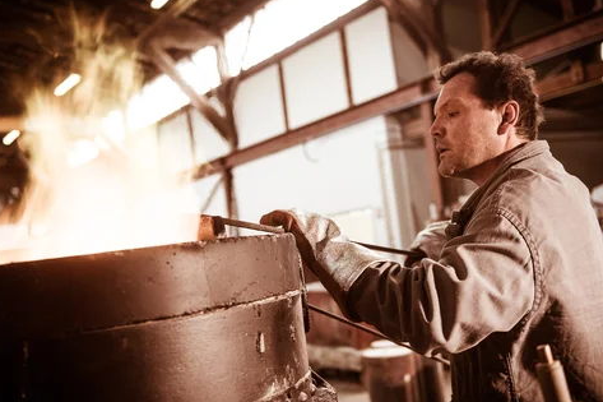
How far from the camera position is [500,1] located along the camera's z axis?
24.7 feet

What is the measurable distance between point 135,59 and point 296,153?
523cm

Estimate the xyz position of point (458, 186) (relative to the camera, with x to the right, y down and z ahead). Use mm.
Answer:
(2598, -232, 8291)

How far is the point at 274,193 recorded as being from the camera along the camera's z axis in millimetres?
11300

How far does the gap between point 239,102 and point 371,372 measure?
8.17 m

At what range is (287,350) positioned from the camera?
2.06 meters

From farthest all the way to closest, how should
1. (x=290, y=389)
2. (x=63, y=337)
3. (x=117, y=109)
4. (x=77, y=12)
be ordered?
(x=117, y=109) > (x=77, y=12) > (x=290, y=389) > (x=63, y=337)

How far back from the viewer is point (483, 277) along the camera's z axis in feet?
5.65

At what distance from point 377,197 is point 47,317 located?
7.92 metres

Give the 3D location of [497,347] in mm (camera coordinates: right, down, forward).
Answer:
(769, 575, 1954)

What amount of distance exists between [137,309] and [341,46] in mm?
8395

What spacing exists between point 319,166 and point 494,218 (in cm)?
833

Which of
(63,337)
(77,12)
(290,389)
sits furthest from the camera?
(77,12)

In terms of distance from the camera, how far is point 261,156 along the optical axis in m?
10.8

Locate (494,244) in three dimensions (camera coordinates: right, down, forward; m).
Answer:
(0.68, 0.15, 1.77)

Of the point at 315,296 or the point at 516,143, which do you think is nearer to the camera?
the point at 516,143

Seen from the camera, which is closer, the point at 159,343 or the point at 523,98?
the point at 159,343

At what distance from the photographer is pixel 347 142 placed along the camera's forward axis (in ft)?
31.3

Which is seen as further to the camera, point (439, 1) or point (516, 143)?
point (439, 1)

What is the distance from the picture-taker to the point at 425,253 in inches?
106

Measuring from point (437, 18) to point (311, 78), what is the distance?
317cm

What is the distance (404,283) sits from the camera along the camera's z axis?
183 centimetres

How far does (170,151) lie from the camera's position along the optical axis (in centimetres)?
1439
